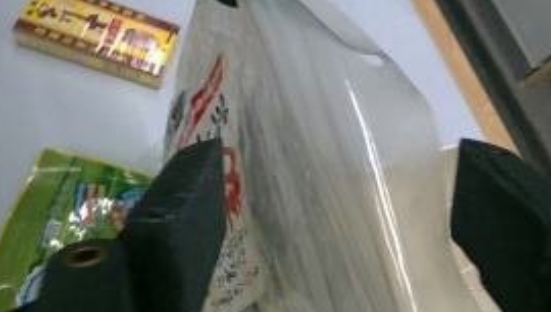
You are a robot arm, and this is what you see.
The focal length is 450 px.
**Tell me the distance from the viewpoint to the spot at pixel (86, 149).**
Approx. 36.3 centimeters.

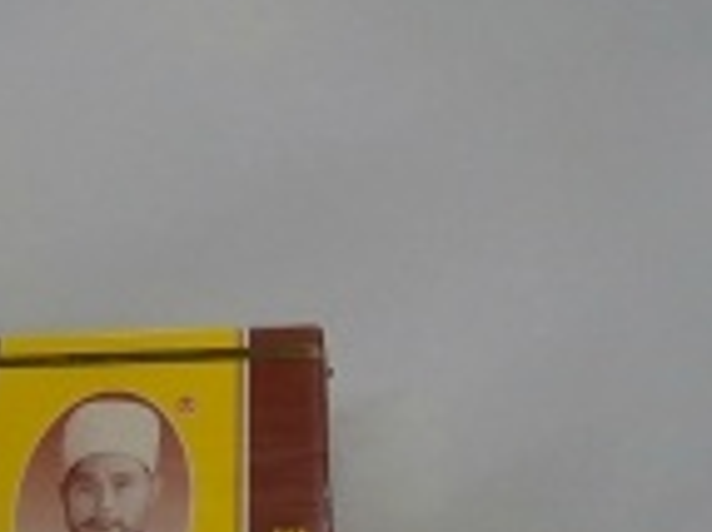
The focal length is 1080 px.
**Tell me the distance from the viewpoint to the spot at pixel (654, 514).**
Approx. 16.0 centimeters.

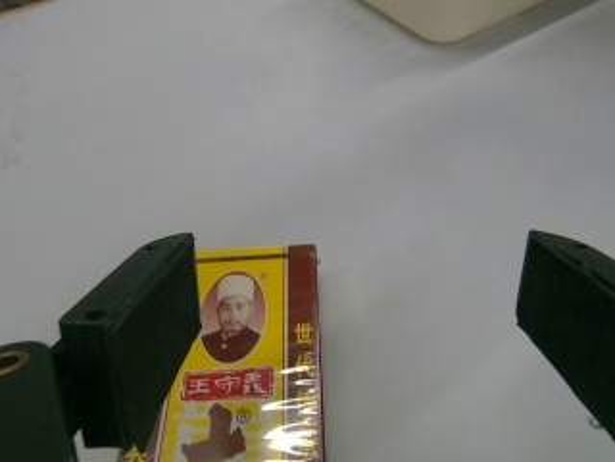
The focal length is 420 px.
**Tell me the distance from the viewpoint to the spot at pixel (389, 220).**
Approx. 18.9 centimeters.

